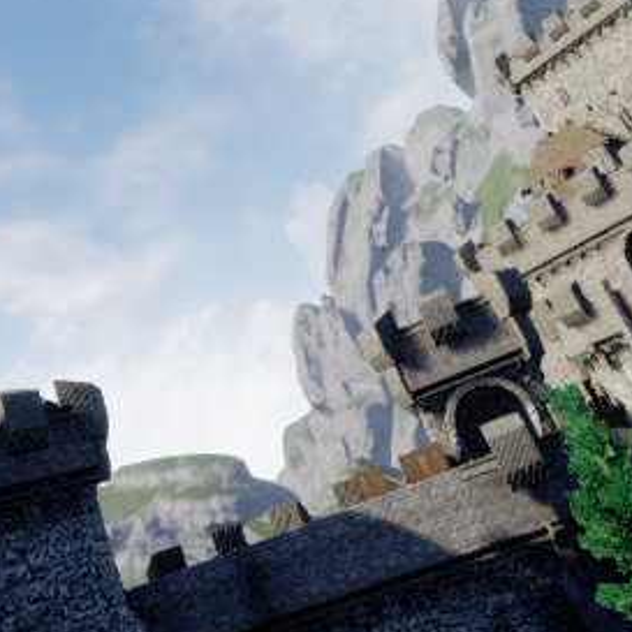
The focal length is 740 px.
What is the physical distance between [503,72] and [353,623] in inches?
1886

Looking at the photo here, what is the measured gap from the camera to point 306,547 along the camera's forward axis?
27.8 m

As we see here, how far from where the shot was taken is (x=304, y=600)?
27.6 metres

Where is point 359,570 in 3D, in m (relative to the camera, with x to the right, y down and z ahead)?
(1.18, 8.68, 27.35)

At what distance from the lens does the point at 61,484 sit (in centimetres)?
2295

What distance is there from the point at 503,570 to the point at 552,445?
14.6 ft

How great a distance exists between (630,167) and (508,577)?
2726 cm

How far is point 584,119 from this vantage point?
5918 centimetres

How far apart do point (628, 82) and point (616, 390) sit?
84.2 feet

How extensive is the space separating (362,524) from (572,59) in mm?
45417

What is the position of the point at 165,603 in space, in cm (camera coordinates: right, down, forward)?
(-544, 975, 2606)

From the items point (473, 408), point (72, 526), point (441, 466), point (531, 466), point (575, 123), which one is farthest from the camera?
point (575, 123)

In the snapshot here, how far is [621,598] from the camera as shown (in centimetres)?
2068

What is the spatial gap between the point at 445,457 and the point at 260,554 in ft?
28.4

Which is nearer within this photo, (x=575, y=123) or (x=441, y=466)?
(x=441, y=466)

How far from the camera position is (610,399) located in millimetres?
45087

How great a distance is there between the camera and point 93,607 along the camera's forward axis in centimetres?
2256

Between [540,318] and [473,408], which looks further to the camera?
[540,318]

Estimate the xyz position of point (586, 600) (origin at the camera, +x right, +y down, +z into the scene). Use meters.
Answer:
(8.00, 8.64, 25.76)

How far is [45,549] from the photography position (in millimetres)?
22172

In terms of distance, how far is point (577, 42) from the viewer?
58.5 m

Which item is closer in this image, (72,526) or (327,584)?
(72,526)

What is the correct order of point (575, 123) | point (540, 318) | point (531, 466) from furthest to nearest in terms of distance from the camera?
point (575, 123) > point (540, 318) > point (531, 466)
